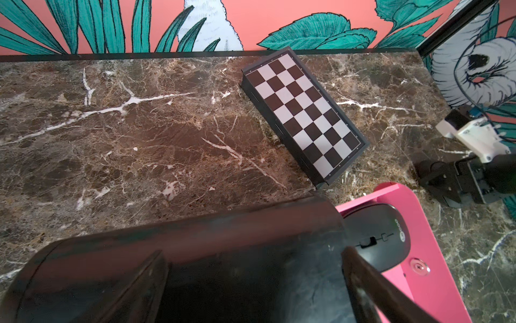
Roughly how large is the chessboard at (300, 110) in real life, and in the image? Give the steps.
Physical size ≈ 24.2 cm
Edge pixels: (261, 60), (345, 168)
Size in pixels = sqrt((345 - 261)^2 + (168 - 60)^2) = 137 px
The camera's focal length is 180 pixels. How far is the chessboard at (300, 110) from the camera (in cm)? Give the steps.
Depth = focal length * physical size / size in pixels = 180 * 24.2 / 137 = 31.8 cm
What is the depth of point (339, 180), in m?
0.35
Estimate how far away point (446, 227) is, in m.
0.36
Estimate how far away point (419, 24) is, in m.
0.49
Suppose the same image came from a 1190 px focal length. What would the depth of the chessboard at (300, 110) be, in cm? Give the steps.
Depth = focal length * physical size / size in pixels = 1190 * 24.2 / 137 = 210.2 cm
